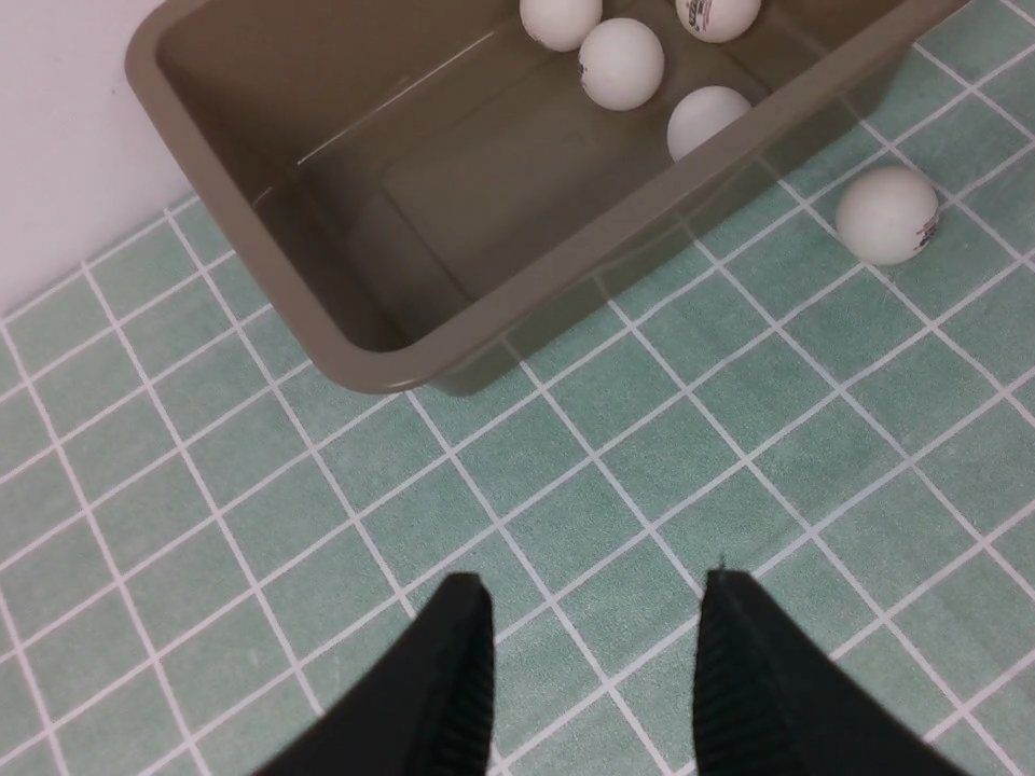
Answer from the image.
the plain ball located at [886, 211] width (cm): 3.9
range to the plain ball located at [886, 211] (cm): 38.9
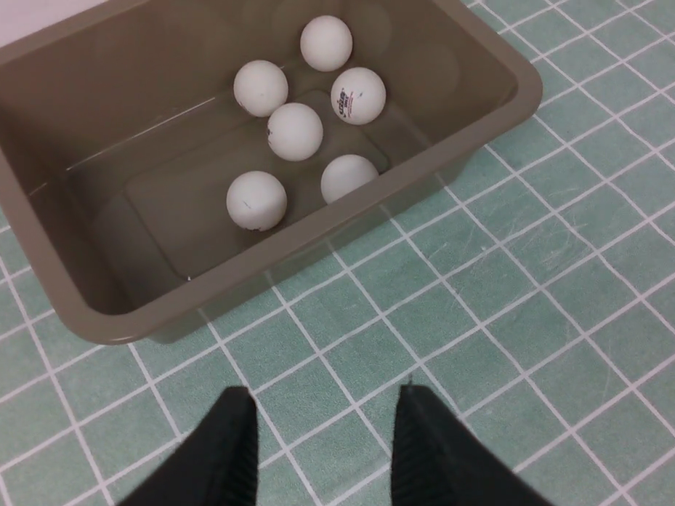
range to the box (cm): 48.5
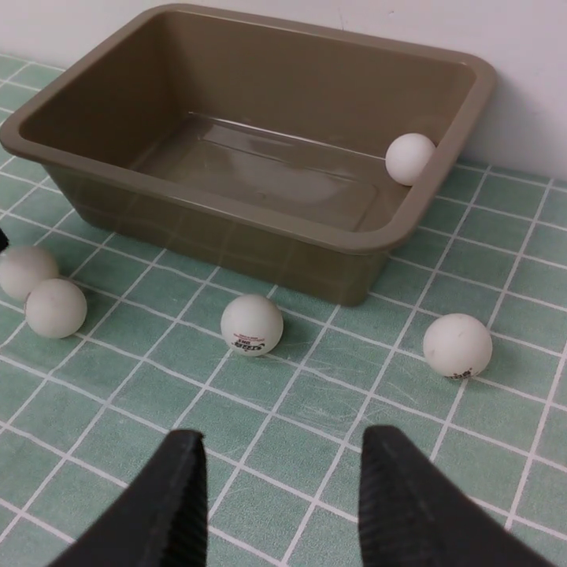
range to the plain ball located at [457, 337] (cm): 42.2
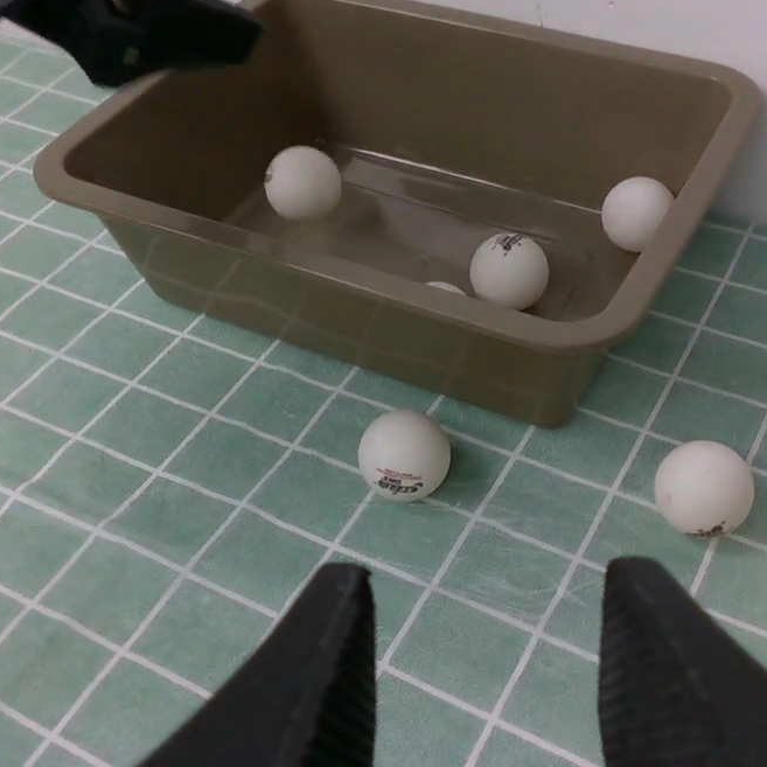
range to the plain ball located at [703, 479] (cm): 42.9
